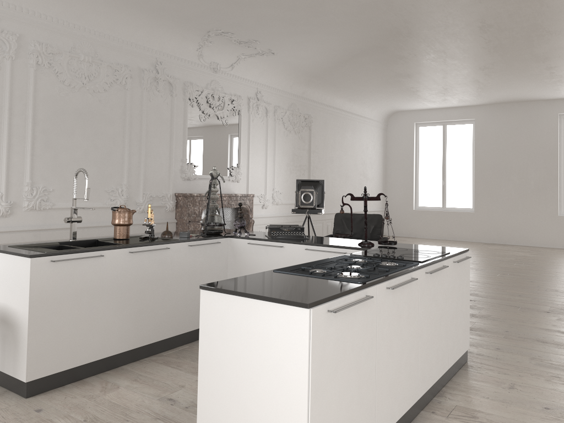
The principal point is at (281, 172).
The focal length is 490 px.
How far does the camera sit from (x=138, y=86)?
7341mm

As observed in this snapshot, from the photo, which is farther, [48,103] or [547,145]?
[547,145]

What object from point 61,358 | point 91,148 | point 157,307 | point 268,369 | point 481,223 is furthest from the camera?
point 481,223

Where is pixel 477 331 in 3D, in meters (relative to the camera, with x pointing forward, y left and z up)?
(4.69, -1.88, -1.53)

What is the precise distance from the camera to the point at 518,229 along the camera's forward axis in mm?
12956

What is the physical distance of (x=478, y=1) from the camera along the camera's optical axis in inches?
249

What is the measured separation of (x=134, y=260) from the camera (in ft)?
12.1

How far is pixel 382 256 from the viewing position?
326 cm

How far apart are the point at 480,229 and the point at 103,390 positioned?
12.3 metres

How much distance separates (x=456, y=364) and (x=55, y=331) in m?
2.83

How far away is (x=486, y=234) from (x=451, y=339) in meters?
10.9

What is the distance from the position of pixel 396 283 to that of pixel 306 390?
928 mm

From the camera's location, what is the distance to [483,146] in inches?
533

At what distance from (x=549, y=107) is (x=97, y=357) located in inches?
502

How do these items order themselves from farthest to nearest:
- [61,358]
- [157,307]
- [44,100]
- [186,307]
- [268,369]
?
[44,100] → [186,307] → [157,307] → [61,358] → [268,369]

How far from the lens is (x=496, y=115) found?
13378mm

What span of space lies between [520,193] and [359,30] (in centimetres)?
797

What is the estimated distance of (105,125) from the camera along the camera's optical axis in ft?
22.5

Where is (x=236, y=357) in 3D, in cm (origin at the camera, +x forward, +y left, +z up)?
(207, 19, -79)

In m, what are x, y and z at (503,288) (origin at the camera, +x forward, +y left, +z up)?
(6.86, -3.12, -1.64)

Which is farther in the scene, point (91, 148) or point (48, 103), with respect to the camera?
point (91, 148)

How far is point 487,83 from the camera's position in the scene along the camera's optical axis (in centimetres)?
1098

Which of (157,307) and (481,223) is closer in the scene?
(157,307)
